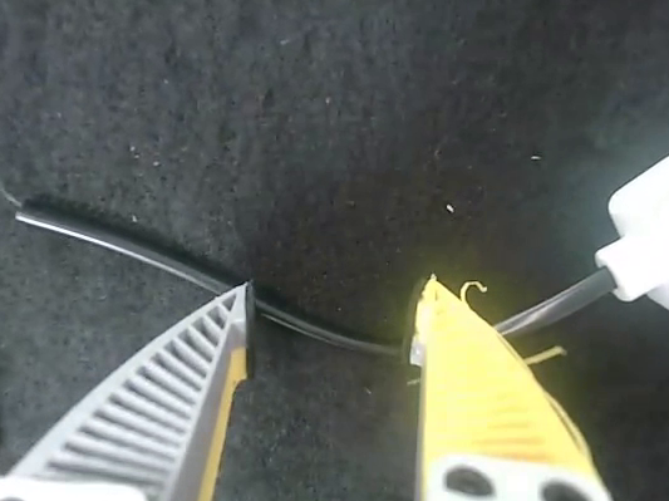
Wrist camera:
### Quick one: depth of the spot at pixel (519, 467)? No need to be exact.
approx. 8 cm

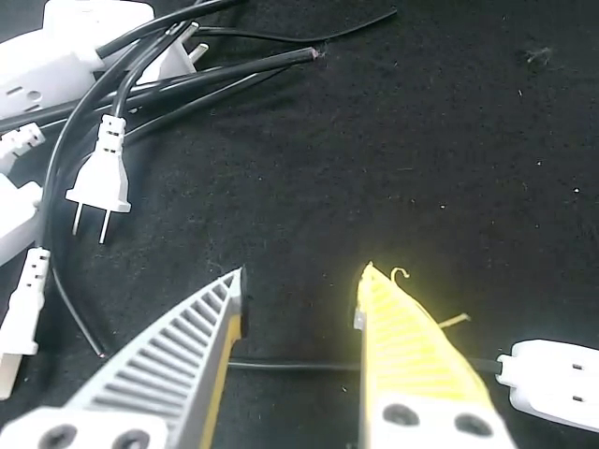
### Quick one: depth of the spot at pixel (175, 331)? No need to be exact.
approx. 10 cm

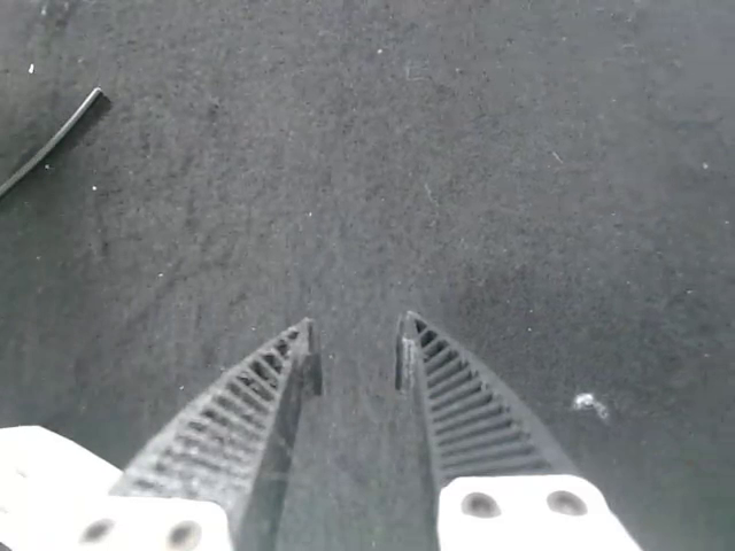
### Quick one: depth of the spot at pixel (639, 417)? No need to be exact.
approx. 16 cm

